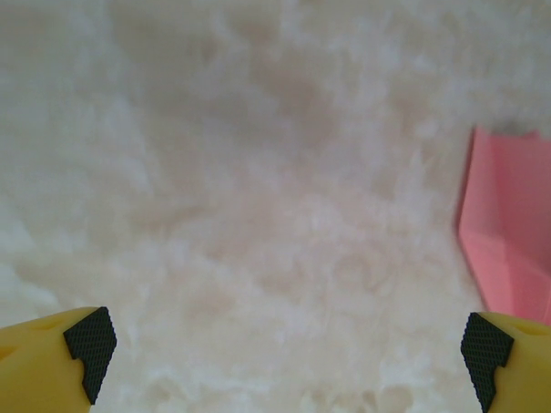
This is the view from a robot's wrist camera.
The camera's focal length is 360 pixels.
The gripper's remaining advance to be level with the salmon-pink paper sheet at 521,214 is 18.2 cm.
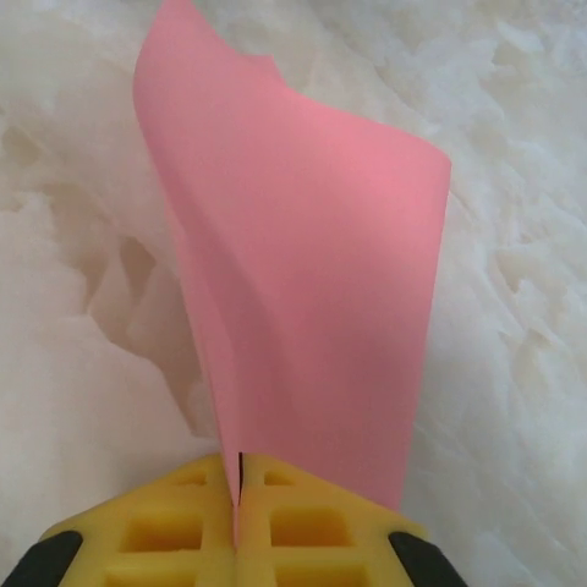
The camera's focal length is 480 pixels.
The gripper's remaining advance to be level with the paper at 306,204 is 5.9 cm.
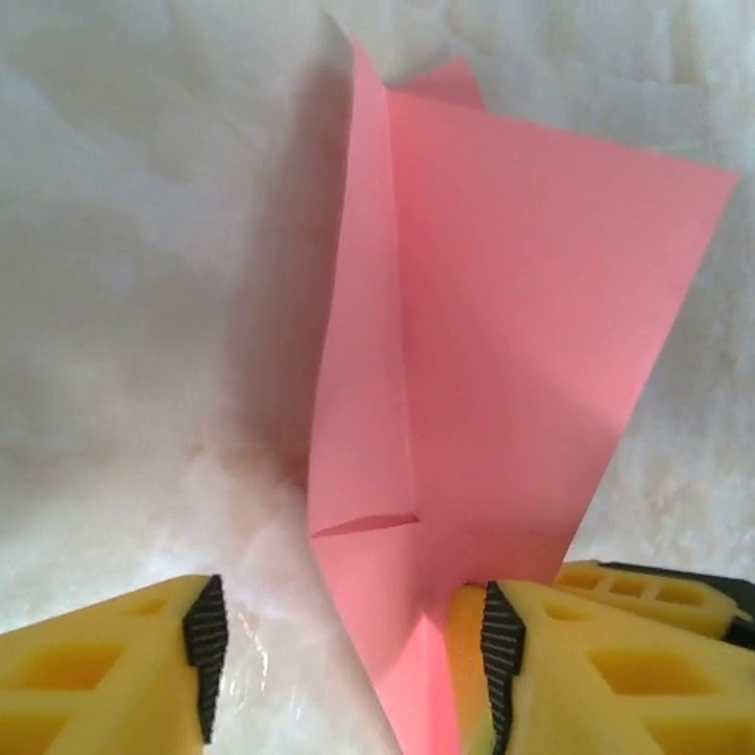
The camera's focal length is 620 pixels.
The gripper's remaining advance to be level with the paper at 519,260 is 5.6 cm.
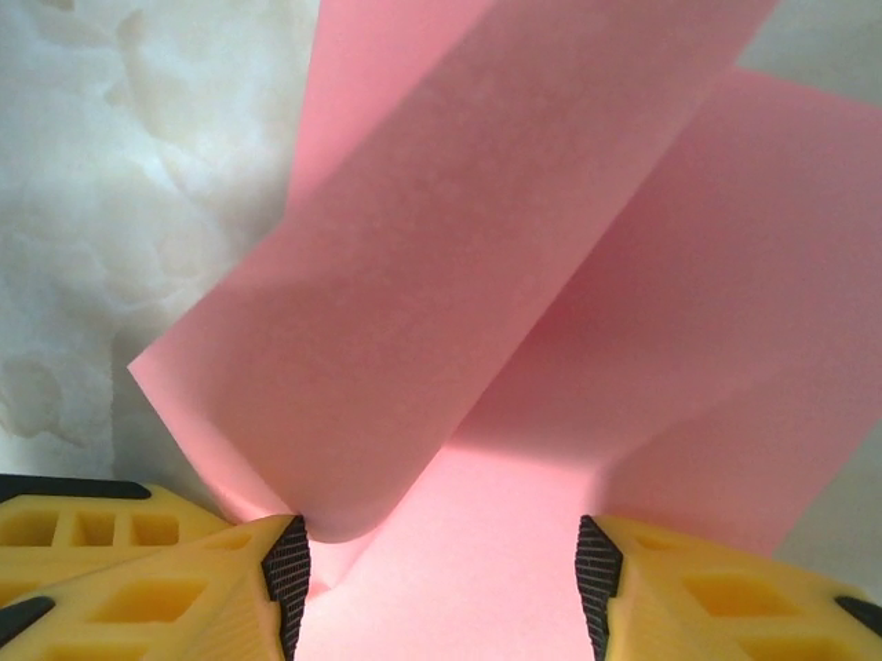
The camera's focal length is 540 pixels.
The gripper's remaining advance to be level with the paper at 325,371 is 1.6 cm.
